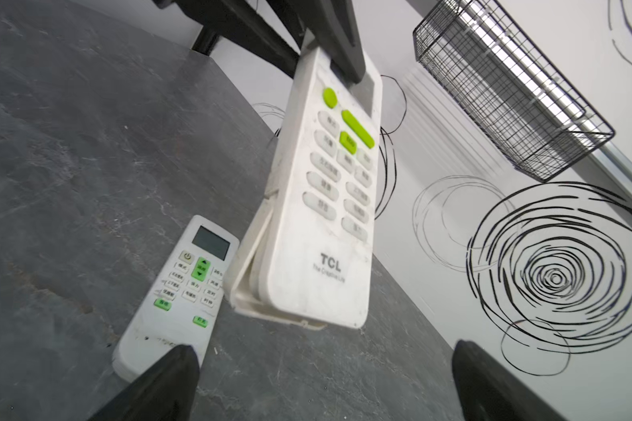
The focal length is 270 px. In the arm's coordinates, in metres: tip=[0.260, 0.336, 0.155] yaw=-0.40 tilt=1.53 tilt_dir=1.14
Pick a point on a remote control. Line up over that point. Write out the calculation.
Remote control: at (177, 312)
Where the gripper would land: below the image
Gap right in the image ≈ -0.034 m
Gap up in the image ≈ 0.080 m
Image right, in the arm's axes = (cos(yaw), sin(yaw)) = (cos(-0.40), sin(-0.40)) = (0.921, -0.389)
Image up, in the arm's axes = (-sin(yaw), cos(yaw)) = (0.389, 0.921)
Move = gap right × image right + gap up × image up = -0.034 × (0.921, -0.389) + 0.080 × (0.389, 0.921) = (0.000, 0.087) m
Target = tip + move = (0.260, 0.336) + (0.000, 0.087) = (0.260, 0.423) m
Distance to move = √(0.000² + 0.087²) = 0.087 m
Already lined up (within 0.02 m)? 0.087 ≥ 0.02, so no
